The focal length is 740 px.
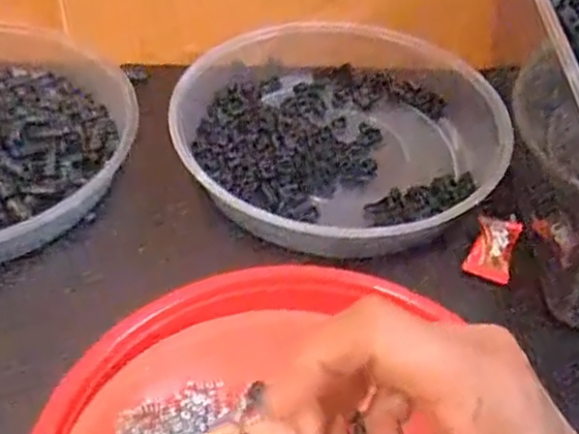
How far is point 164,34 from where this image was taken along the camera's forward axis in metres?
0.639

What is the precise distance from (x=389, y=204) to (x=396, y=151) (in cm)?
6.3

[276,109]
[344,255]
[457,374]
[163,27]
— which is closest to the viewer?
[457,374]

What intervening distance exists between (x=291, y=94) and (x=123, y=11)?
6.75 inches

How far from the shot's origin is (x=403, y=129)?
55.7 centimetres

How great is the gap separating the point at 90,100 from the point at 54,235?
0.126 m

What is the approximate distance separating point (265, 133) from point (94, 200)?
13.2 cm

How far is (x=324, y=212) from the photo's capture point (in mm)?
481

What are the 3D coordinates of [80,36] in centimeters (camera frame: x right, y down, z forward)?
(-17.7, -15.3, 63.7)

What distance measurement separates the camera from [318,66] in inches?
23.57

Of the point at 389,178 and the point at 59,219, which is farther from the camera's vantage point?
the point at 389,178

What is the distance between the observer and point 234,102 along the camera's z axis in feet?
1.835

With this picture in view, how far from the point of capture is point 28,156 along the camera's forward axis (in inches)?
18.95

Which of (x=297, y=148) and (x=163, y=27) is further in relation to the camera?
(x=163, y=27)

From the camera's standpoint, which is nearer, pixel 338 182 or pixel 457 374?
pixel 457 374

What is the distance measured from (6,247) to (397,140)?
0.277 metres

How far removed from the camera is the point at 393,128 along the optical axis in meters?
0.555

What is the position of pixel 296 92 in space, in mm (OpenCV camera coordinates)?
(5, -97, 580)

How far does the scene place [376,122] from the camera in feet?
1.834

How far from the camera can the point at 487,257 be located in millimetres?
459

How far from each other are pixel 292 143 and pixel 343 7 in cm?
14.5

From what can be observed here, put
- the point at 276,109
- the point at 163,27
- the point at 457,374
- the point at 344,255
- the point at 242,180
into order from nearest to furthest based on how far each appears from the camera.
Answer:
the point at 457,374, the point at 344,255, the point at 242,180, the point at 276,109, the point at 163,27

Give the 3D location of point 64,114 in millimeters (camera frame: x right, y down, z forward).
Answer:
(-158, -73, 530)
